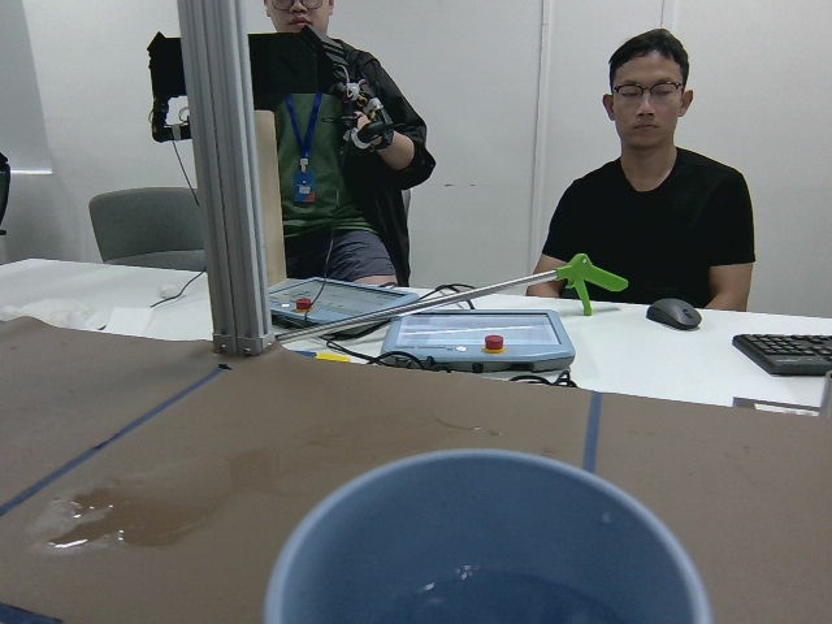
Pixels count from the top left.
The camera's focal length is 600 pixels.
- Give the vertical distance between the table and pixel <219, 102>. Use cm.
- 28.1 centimeters.
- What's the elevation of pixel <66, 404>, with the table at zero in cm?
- 0.0 centimeters.
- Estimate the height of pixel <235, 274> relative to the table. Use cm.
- 10.0 centimeters.
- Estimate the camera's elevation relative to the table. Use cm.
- 25.8 centimeters.
